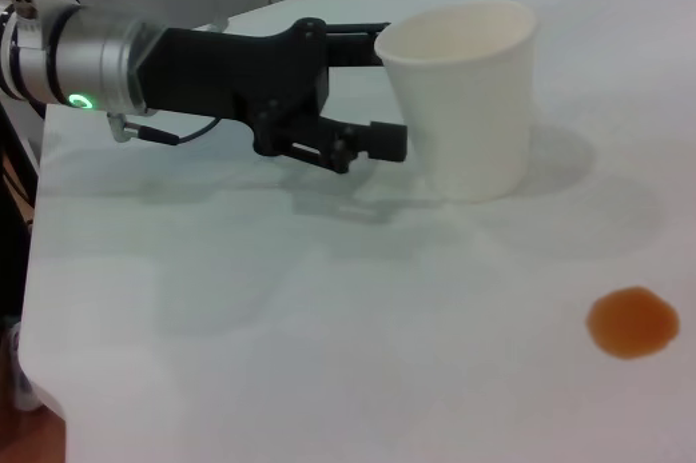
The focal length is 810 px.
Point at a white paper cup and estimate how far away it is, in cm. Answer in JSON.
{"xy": [464, 98], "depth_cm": 36.3}
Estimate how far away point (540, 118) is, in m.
0.46
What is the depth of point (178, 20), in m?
2.09
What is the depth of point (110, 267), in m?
0.42
